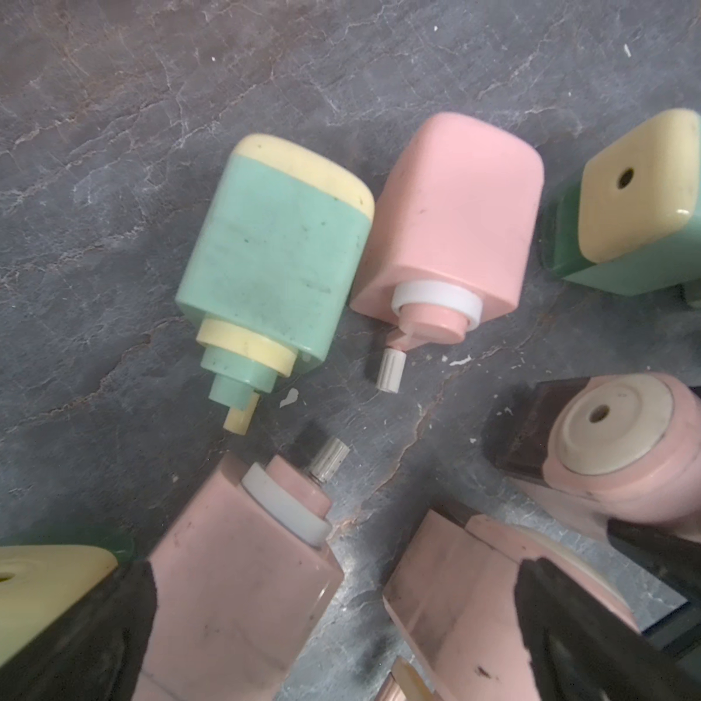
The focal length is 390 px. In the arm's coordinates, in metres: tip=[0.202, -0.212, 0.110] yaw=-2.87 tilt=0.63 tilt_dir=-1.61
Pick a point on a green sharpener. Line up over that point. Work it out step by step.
Green sharpener: at (279, 254)
Where the gripper would land: (312, 539)
Error right in the picture ≈ -0.012 m
Error up in the picture ≈ 0.084 m
Picture right, in the arm's axes = (cos(yaw), sin(yaw)) = (cos(-2.87), sin(-2.87)) = (-0.963, -0.268)
Picture up, in the arm's axes = (-sin(yaw), cos(yaw)) = (0.268, -0.963)
Move = error right * picture right + error up * picture up = -0.012 * (-0.963, -0.268) + 0.084 * (0.268, -0.963) = (0.034, -0.078) m
Target = tip + move = (0.202, -0.212) + (0.034, -0.078) = (0.236, -0.290) m
Length of the move = sqrt(0.034^2 + (-0.078)^2) = 0.085 m
Lined up before the move (within 0.02 m)? 0.085 >= 0.02, so no
